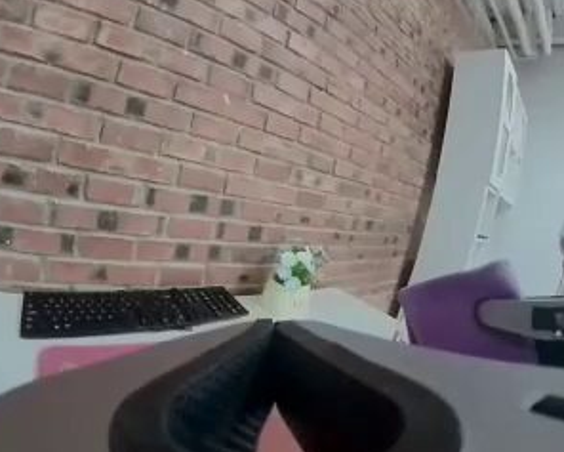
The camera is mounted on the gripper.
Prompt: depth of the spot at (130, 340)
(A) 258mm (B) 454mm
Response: (B) 454mm

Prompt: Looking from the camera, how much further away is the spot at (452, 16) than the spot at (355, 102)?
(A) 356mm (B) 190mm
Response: (A) 356mm

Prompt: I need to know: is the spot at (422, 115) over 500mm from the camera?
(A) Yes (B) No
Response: (A) Yes

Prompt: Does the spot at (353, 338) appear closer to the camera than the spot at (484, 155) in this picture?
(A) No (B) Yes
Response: (B) Yes

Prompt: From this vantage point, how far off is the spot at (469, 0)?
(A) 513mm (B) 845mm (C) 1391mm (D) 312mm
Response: (C) 1391mm

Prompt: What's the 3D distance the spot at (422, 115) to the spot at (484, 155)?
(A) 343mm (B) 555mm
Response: (A) 343mm

